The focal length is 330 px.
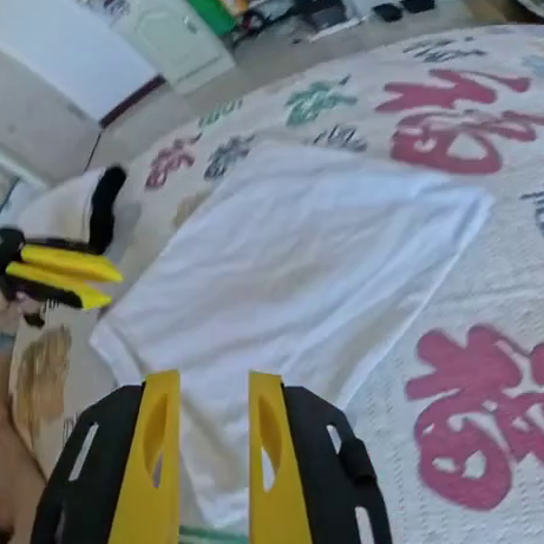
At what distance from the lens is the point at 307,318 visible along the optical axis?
262 millimetres

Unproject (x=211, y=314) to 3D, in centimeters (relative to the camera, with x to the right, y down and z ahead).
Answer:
(-5.5, 3.8, 30.1)

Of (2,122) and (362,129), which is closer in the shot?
(362,129)

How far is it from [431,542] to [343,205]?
0.273m

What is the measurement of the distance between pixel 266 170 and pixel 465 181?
0.209m

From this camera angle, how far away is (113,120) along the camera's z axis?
2459mm

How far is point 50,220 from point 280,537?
624 millimetres

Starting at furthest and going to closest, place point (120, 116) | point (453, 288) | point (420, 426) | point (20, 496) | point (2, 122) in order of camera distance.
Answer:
point (120, 116), point (2, 122), point (20, 496), point (453, 288), point (420, 426)

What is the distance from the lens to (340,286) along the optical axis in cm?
26.8

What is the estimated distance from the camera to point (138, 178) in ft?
1.794

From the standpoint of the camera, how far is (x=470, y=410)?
18.0 centimetres

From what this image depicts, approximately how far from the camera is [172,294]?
0.338 m

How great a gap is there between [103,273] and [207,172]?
0.743ft

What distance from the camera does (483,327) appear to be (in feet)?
0.672

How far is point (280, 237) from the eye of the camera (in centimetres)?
32.0

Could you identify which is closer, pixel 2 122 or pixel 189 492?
pixel 189 492

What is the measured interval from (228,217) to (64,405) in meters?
0.316

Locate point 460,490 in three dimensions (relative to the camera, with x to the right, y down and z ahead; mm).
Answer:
(122, 118, 155)

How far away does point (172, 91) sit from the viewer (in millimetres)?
2093

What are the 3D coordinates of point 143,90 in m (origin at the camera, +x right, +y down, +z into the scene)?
(-0.894, -1.459, 2.336)

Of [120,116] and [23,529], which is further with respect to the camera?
[120,116]

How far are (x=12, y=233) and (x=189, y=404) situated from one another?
26.8 centimetres

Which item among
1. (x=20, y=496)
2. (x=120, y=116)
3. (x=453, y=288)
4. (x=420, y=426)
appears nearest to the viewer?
(x=420, y=426)
